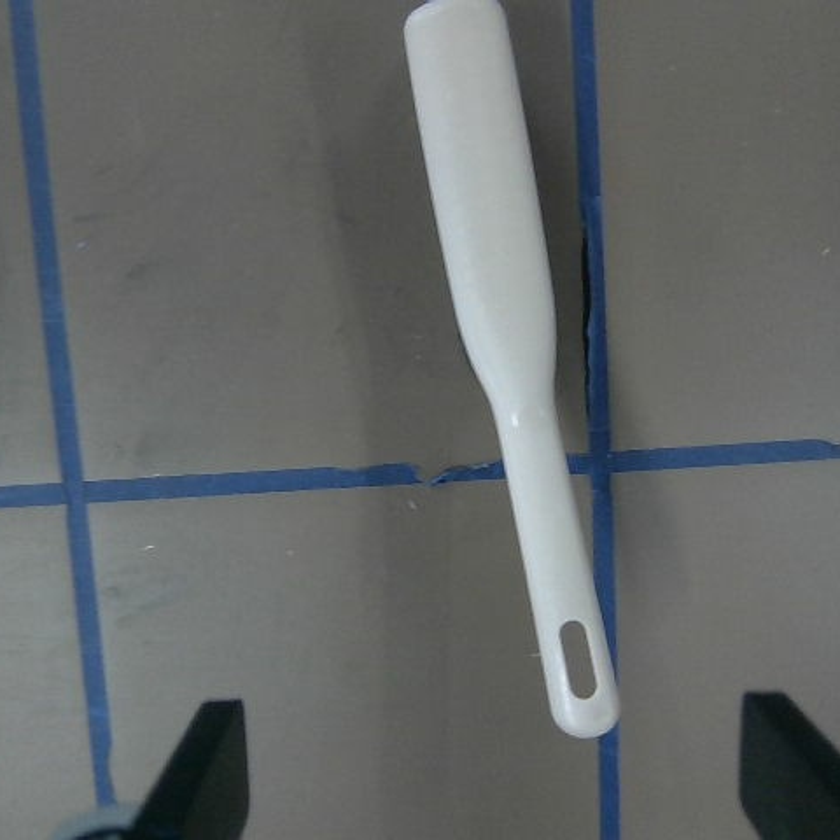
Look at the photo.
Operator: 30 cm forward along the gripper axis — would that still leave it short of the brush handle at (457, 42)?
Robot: no
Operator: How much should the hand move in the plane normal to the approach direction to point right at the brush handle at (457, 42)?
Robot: 0.2 cm to the left; 18.3 cm up
